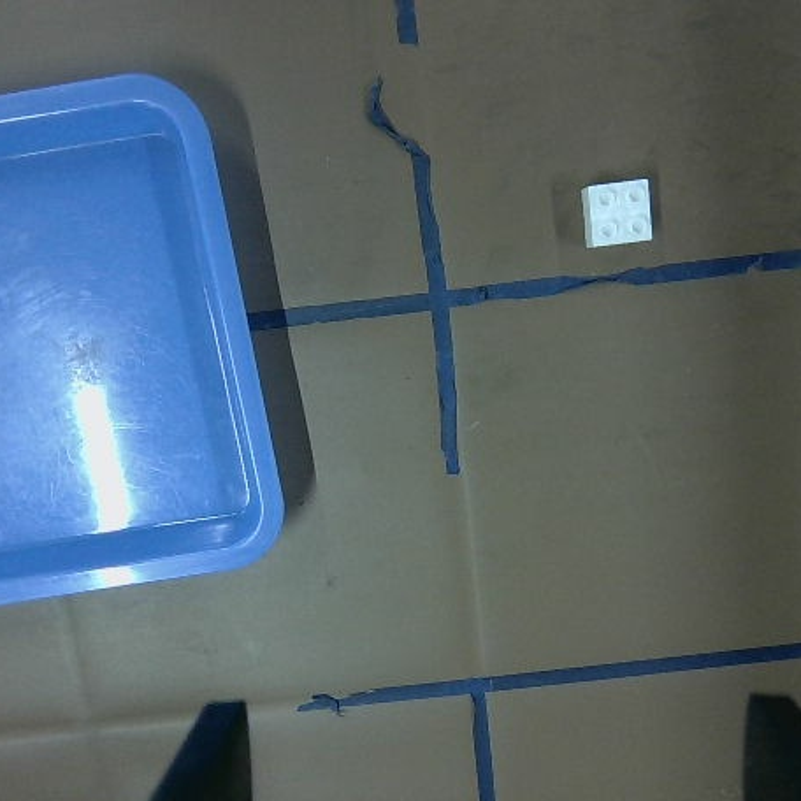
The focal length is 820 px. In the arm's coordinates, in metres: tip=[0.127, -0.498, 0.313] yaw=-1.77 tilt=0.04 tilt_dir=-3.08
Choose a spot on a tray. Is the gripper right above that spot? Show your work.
Tray: pixel (41, 332)
Where the gripper would land: (448, 441)
Gap right in the image: about -0.227 m
Gap up in the image: about 0.067 m
Image right, in the arm's axes = (cos(yaw), sin(yaw)) = (cos(-1.77), sin(-1.77)) = (-0.198, -0.980)
Image up, in the arm's axes = (-sin(yaw), cos(yaw)) = (0.980, -0.198)
Move = gap right * image right + gap up * image up = -0.227 * (-0.198, -0.980) + 0.067 * (0.980, -0.198) = (0.111, 0.209) m
Goal = tip + move = (0.127, -0.498) + (0.111, 0.209) = (0.238, -0.289) m
Length of the move = sqrt(0.111^2 + 0.209^2) = 0.237 m
Lined up (within 0.02 m)? 0.237 >= 0.02, so no
